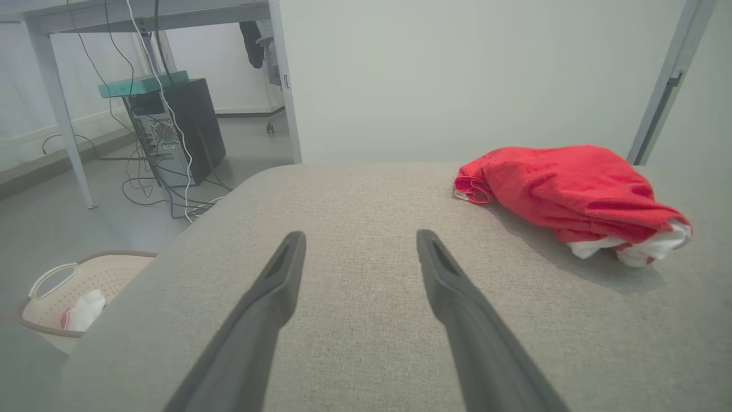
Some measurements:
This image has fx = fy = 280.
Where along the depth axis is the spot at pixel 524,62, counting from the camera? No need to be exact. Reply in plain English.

0.70 m from the camera.

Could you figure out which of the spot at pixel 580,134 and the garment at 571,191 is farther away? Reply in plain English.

Looks like the spot at pixel 580,134.

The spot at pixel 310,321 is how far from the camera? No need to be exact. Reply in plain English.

About 0.24 m from the camera.

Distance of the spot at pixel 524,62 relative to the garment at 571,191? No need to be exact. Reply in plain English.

Looks like 0.60 m.

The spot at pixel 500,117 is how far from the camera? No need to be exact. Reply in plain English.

Its depth is about 0.77 m.

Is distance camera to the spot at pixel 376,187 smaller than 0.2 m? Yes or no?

No.

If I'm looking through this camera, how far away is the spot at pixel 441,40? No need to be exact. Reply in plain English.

It's 0.69 m away.

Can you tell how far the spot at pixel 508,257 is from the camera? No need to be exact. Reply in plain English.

0.28 m.

